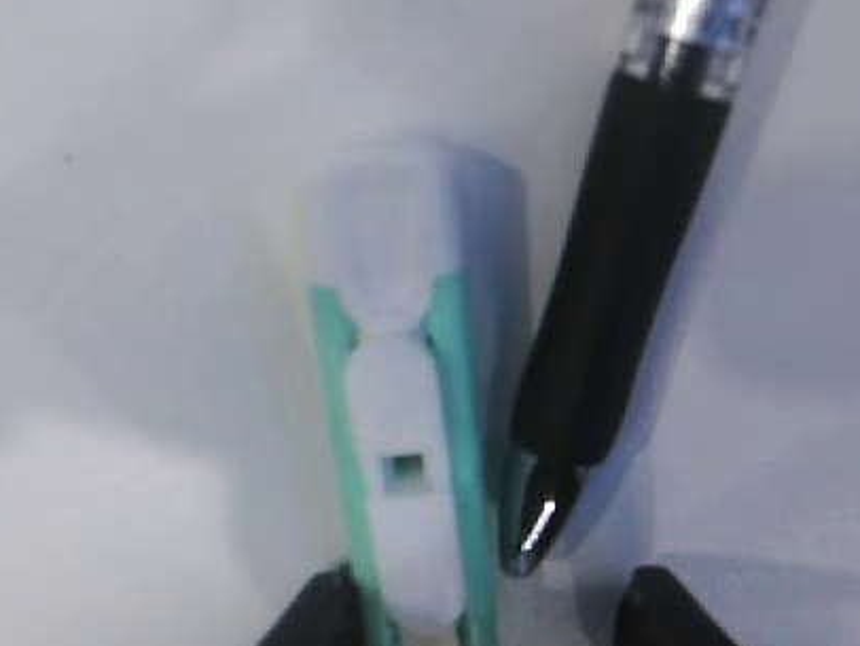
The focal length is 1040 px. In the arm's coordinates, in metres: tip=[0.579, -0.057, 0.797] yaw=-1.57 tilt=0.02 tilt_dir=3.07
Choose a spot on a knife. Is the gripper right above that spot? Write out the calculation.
Knife: at (416, 615)
Going straight down, the gripper lands at: (481, 602)
Error right in the picture ≈ -0.007 m
Error up in the picture ≈ 0.005 m
Picture right, in the arm's axes = (cos(yaw), sin(yaw)) = (cos(-1.57), sin(-1.57)) = (0.001, -1.000)
Picture up, in the arm's axes = (-sin(yaw), cos(yaw)) = (1.000, 0.001)
Move = error right * picture right + error up * picture up = -0.007 * (0.001, -1.000) + 0.005 * (1.000, 0.001) = (0.005, 0.007) m
Target = tip + move = (0.579, -0.057) + (0.005, 0.007) = (0.584, -0.050) m
Distance to move = sqrt(0.005^2 + 0.007^2) = 0.009 m
Lined up (within 0.02 m)? 0.009 < 0.02, so yes
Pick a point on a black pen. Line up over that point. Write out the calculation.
Black pen: at (628, 278)
Going straight down, the gripper lands at: (481, 602)
Error right in the picture ≈ 0.015 m
Error up in the picture ≈ 0.040 m
Picture right, in the arm's axes = (cos(yaw), sin(yaw)) = (cos(-1.57), sin(-1.57)) = (0.001, -1.000)
Picture up, in the arm's axes = (-sin(yaw), cos(yaw)) = (1.000, 0.001)
Move = error right * picture right + error up * picture up = 0.015 * (0.001, -1.000) + 0.040 * (1.000, 0.001) = (0.040, -0.015) m
Target = tip + move = (0.579, -0.057) + (0.040, -0.015) = (0.619, -0.072) m
Distance to move = sqrt(0.040^2 + (-0.015)^2) = 0.043 m
Already lined up (within 0.02 m)? 0.043 >= 0.02, so no
